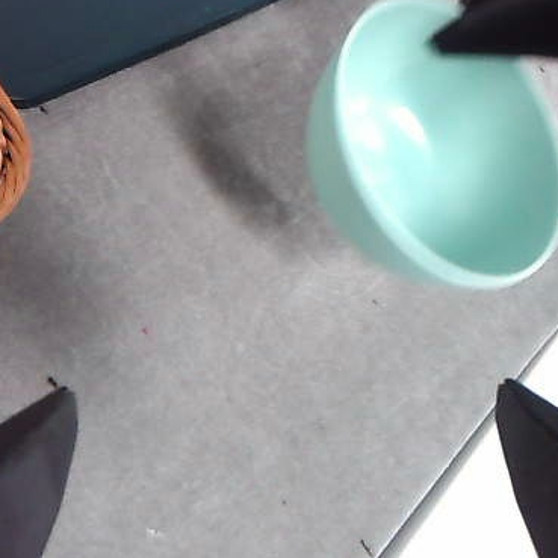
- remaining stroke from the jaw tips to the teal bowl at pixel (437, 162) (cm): 23.4
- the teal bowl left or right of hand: right
